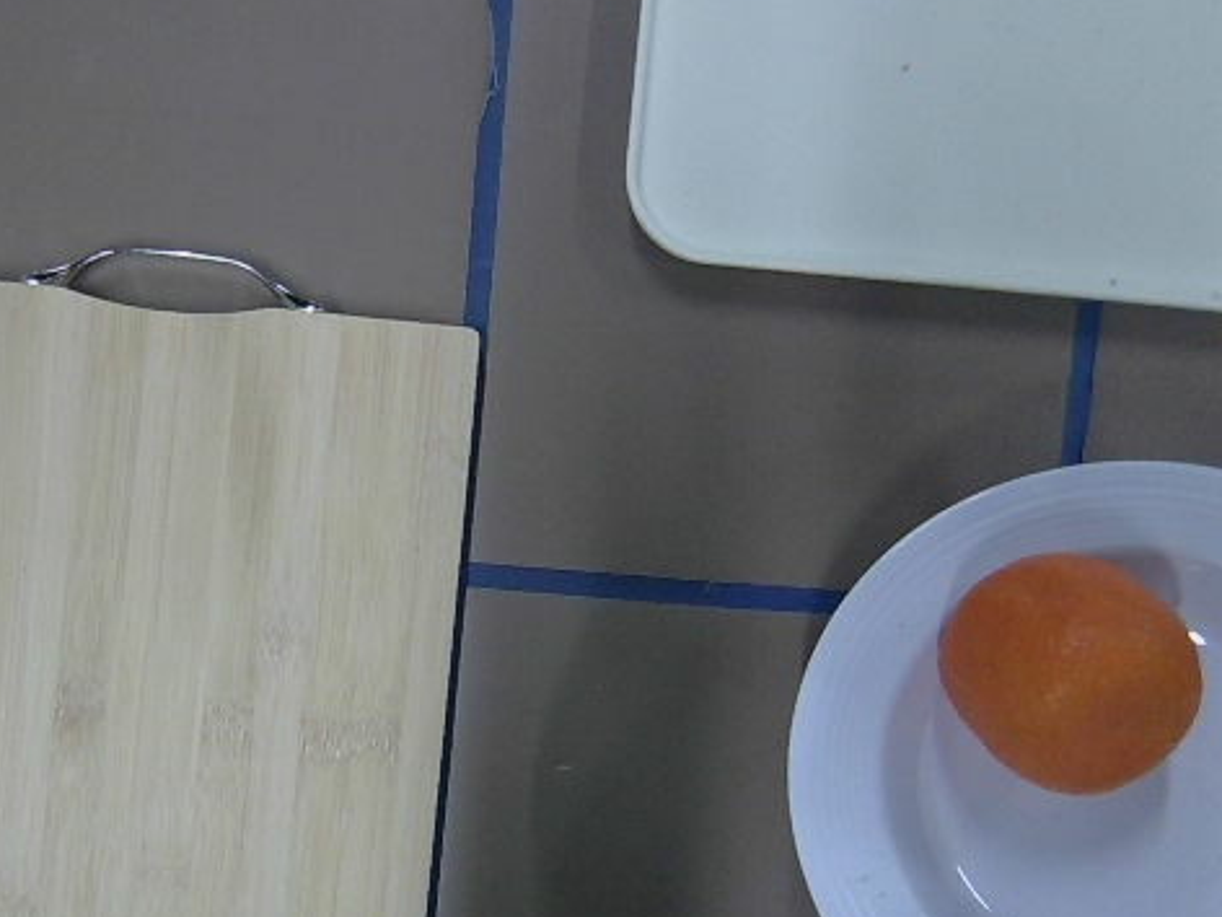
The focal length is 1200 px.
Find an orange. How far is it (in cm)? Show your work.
Position in the image: (1070, 667)
Edge pixels: (981, 580), (1160, 759)
Span in pixels = sqrt((1160 - 981)^2 + (759 - 580)^2) = 253 px
True span: about 8.8 cm
Distance from the camera = focal length * true span / span in pixels = 1200 * 8.8 / 253 = 41.7 cm
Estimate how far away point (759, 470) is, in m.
0.476
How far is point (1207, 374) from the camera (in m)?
0.479
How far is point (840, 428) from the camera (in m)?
0.476
